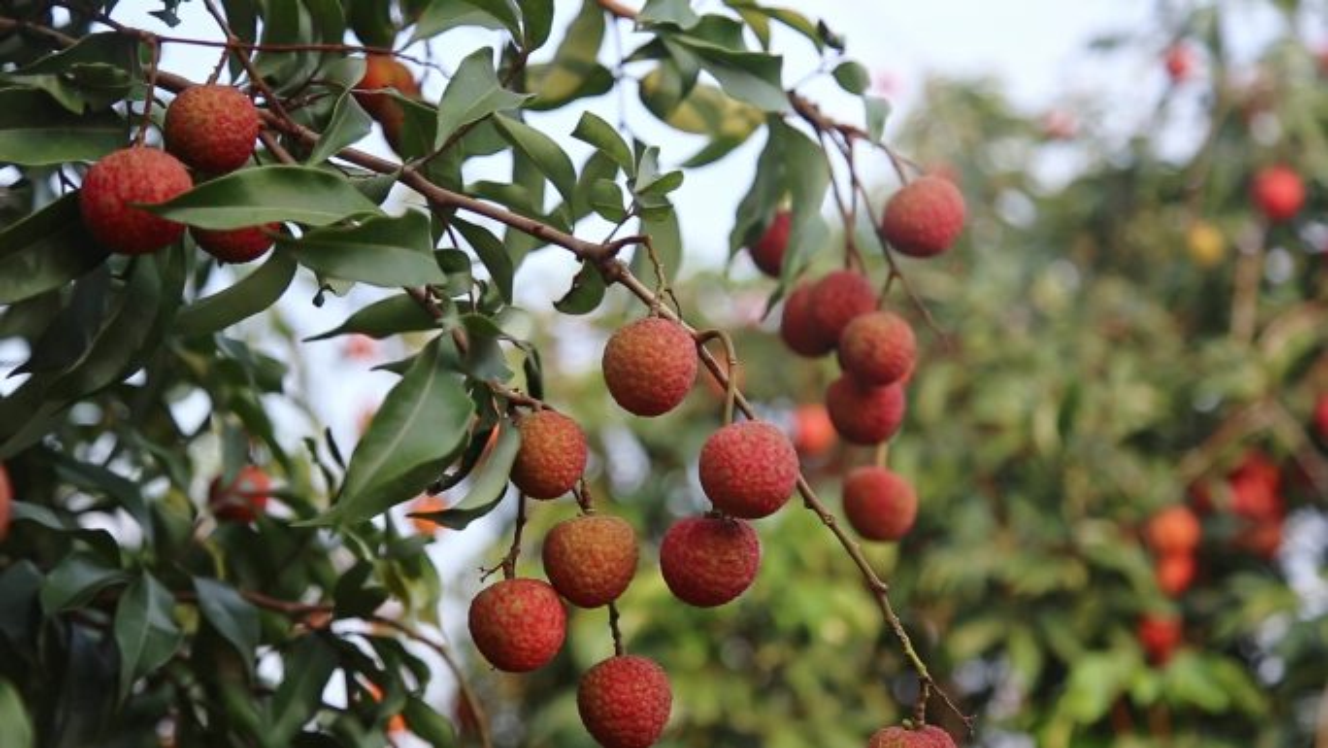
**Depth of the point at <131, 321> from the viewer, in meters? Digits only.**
0.861

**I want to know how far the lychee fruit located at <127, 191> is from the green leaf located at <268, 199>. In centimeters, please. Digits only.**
4.3

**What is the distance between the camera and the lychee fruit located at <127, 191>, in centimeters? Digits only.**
78.1

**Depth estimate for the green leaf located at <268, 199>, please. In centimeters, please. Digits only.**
77.6

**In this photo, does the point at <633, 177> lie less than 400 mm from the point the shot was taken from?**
No

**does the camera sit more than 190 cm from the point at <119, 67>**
No

